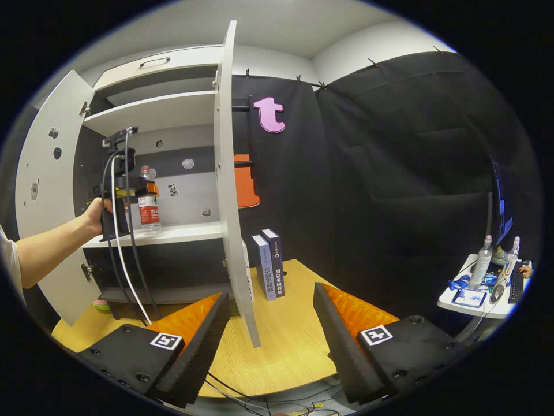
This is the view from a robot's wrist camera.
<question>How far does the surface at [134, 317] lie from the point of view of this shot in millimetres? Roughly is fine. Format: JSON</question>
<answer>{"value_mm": 419}</answer>
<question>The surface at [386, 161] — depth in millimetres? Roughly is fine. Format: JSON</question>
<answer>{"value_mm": 819}</answer>
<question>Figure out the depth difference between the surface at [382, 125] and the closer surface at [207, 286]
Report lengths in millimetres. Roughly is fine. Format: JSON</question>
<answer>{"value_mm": 170}</answer>
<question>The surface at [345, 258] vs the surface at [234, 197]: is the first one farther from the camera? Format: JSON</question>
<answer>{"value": true}</answer>
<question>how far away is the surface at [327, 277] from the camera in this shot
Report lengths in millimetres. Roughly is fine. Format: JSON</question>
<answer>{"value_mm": 1197}</answer>
